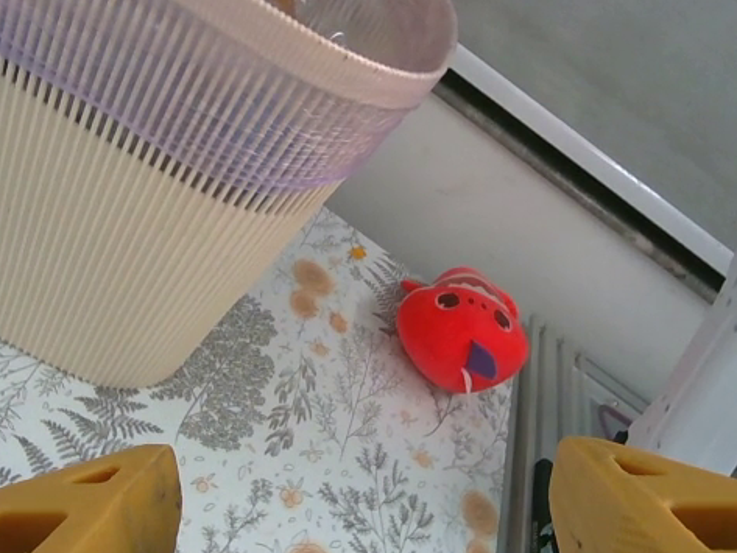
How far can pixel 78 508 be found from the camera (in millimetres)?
71

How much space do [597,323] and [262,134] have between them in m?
0.69

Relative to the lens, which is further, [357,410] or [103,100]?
[357,410]

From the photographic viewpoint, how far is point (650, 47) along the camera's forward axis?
64.4cm

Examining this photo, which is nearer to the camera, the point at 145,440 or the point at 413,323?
the point at 145,440

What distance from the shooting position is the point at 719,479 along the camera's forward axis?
3.06 inches

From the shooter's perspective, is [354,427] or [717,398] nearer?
[717,398]

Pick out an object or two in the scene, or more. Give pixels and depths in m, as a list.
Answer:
- bin (126, 228): 0.316 m
- red plush toy (461, 332): 0.559 m

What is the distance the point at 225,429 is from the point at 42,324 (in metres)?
0.15

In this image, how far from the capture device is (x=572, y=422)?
28.03 inches

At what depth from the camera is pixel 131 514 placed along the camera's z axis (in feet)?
0.25

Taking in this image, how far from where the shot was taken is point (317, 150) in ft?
0.94

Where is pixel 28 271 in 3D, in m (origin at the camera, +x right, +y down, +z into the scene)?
(-0.199, -0.003, 0.353)

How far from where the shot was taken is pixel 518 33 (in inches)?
26.34

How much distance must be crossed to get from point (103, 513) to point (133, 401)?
384 millimetres

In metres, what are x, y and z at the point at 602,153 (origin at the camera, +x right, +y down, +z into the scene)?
(0.275, -0.145, 0.719)

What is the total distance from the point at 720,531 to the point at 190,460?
39.6cm

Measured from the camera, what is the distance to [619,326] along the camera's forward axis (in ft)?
2.77
